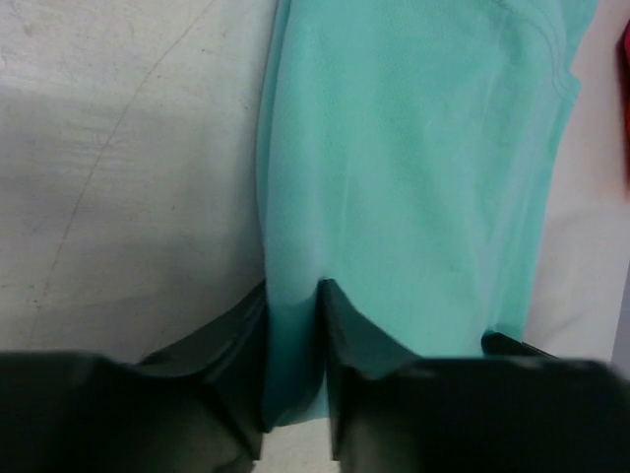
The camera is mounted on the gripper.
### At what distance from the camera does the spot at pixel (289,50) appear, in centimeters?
13.7 cm

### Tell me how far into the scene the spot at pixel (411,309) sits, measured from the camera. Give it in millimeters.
217 mm

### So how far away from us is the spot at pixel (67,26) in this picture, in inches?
3.9 in

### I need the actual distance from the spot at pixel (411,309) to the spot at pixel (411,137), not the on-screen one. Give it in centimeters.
9.4 cm

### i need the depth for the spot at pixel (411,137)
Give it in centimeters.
19.2 cm

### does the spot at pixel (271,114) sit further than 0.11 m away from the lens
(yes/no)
yes

